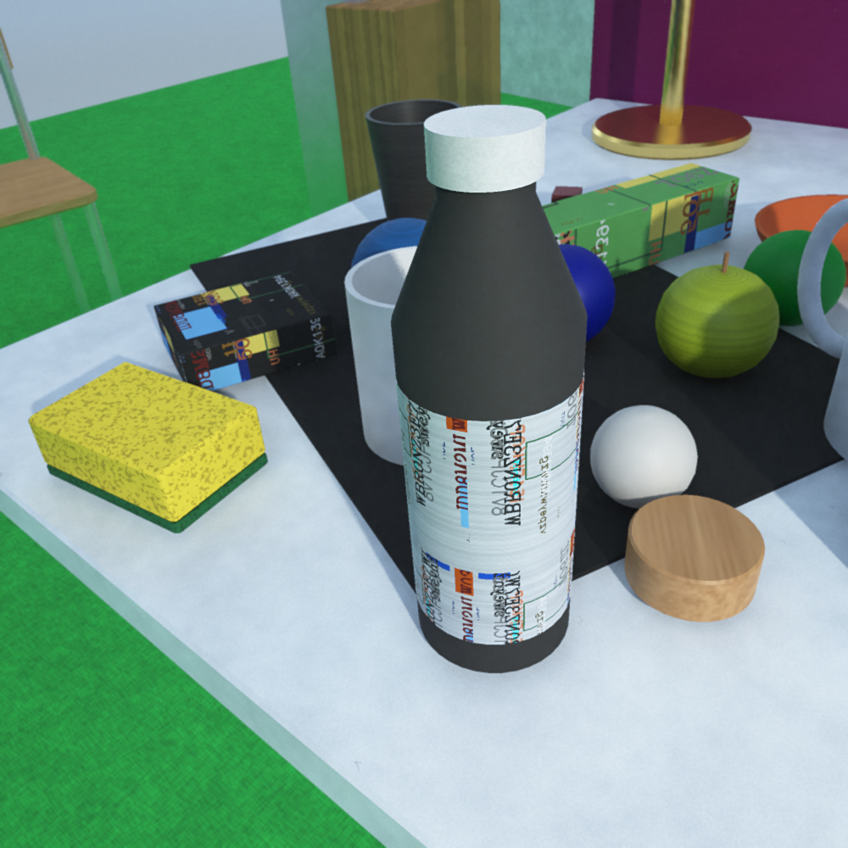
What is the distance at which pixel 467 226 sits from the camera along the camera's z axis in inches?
7.92

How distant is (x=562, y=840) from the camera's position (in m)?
0.232

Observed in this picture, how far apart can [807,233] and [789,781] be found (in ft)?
0.994

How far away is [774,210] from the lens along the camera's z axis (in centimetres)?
54.5

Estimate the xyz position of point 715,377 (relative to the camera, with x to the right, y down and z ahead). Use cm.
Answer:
(14.9, -2.4, 41.2)

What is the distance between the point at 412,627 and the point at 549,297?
0.481 feet

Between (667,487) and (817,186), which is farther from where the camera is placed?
(817,186)

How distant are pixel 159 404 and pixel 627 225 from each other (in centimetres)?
31.0

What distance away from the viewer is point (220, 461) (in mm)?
359

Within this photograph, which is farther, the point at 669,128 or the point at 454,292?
the point at 669,128

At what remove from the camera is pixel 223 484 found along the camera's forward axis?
0.368m

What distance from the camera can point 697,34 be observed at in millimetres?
827

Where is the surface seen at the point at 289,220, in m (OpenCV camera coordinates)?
(-0.486, -0.735, 2.915)

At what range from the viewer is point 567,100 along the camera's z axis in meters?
3.993

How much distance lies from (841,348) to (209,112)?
14.809 ft

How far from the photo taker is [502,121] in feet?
0.648
